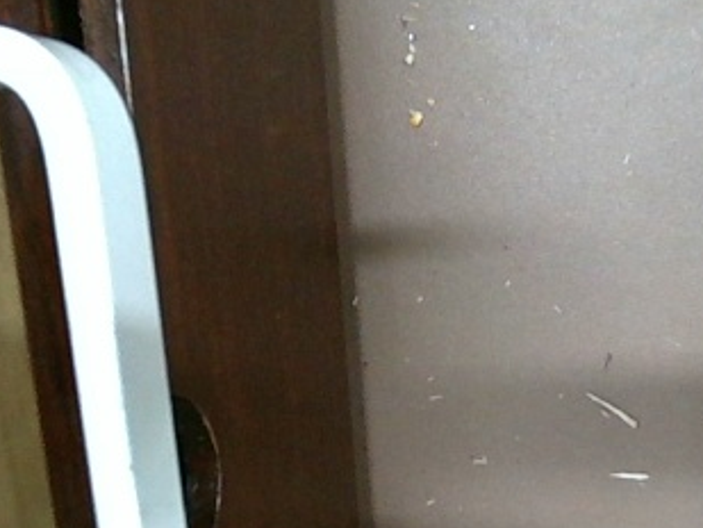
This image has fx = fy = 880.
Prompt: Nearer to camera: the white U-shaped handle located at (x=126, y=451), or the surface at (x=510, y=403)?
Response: white U-shaped handle located at (x=126, y=451)

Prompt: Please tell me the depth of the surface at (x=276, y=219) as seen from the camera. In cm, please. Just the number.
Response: 22.7

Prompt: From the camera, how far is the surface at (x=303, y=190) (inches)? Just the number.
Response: 9.7

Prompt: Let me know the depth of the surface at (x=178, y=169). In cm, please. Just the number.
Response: 18.1

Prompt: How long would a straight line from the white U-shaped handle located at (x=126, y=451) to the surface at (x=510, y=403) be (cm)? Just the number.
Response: 16.3

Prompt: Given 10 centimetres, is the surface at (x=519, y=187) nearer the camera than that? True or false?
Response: false

